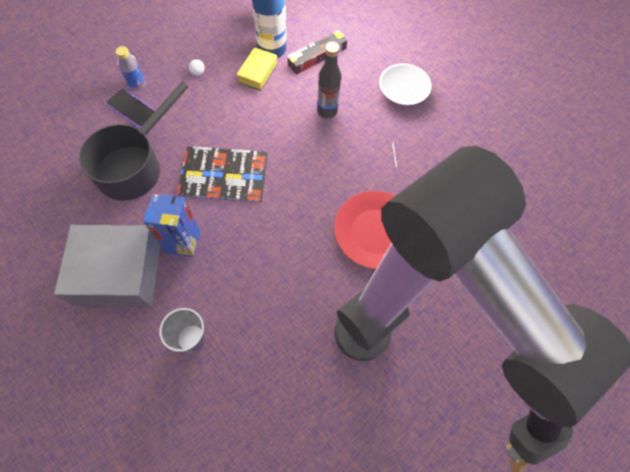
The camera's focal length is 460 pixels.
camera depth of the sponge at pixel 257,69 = 1324 mm
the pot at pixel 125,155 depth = 1234 mm
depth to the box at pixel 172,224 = 966 mm
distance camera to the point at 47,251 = 1123 mm
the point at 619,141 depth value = 1304 mm
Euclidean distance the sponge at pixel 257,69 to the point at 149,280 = 672 mm
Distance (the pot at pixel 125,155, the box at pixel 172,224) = 388 mm
